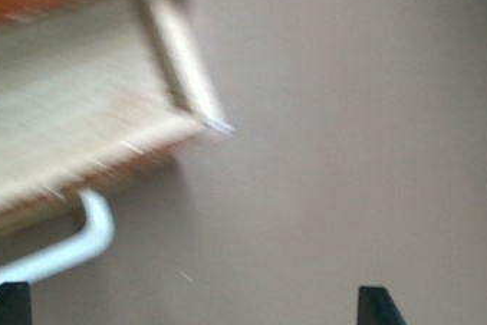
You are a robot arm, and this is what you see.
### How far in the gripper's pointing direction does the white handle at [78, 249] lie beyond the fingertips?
14.9 centimetres

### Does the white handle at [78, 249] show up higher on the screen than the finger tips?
Yes

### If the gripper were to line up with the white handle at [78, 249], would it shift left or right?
Left

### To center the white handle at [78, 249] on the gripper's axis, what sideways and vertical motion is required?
7.8 centimetres left, 4.5 centimetres down

